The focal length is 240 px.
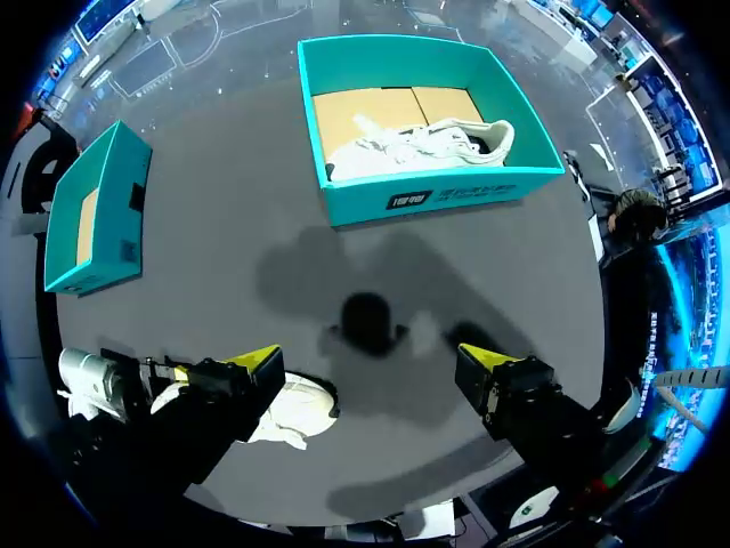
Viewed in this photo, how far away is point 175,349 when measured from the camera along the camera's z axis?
306 mm

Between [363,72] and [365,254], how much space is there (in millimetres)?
347

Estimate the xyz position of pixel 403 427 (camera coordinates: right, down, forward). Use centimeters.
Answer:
(5.4, 27.1, 33.0)

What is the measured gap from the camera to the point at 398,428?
1.080 ft

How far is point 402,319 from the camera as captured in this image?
35.5 cm

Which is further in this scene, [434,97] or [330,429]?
[434,97]

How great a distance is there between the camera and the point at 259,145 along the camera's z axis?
371 millimetres

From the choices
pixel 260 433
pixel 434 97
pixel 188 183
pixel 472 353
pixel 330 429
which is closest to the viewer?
pixel 472 353

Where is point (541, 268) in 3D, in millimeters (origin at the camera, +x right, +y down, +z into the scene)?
(338, 11, 394)

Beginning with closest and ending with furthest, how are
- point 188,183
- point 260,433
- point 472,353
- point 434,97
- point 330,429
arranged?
1. point 472,353
2. point 260,433
3. point 330,429
4. point 188,183
5. point 434,97

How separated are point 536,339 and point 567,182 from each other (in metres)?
0.403

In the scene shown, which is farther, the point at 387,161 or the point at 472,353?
the point at 387,161

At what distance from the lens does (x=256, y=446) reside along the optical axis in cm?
29.7

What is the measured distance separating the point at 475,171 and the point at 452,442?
0.440 meters

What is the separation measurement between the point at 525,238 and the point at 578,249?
197 millimetres

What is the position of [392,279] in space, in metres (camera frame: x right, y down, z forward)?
(0.034, 0.024, 0.362)

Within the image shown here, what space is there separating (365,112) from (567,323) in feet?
1.979

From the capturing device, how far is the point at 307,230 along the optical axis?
0.359 meters

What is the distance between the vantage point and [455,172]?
0.245 meters

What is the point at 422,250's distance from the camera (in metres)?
0.373

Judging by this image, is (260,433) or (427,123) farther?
(427,123)

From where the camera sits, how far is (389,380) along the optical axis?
340 millimetres

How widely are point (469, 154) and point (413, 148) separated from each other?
79 mm
